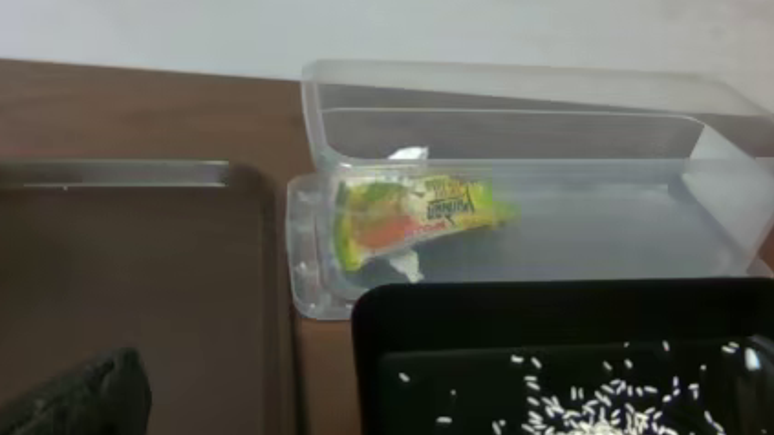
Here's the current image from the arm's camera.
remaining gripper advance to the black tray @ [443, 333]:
180 mm
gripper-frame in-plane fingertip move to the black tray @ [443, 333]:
right 7 mm and down 135 mm
